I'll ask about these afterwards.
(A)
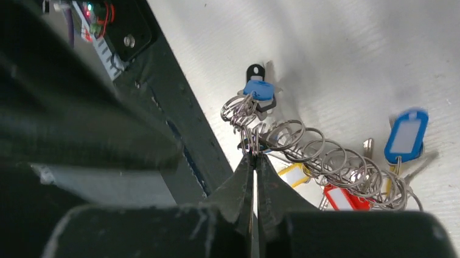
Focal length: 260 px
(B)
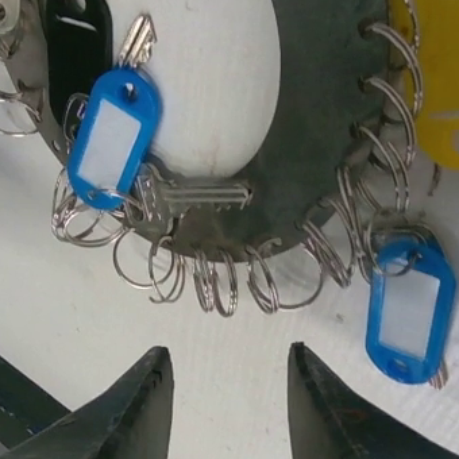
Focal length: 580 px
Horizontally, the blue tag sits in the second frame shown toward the left.
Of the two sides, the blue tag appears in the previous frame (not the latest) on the right.
